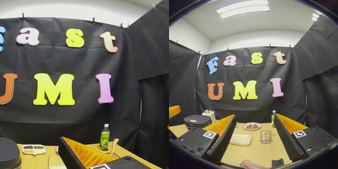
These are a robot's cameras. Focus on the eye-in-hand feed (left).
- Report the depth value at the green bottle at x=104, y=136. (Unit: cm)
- 83.9 centimetres
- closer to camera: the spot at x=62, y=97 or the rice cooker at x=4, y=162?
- The rice cooker at x=4, y=162
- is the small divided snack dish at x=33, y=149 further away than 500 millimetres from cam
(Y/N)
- Y
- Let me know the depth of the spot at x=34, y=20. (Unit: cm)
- 112.2 centimetres
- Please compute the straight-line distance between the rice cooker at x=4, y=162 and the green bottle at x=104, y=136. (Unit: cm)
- 71.8 centimetres
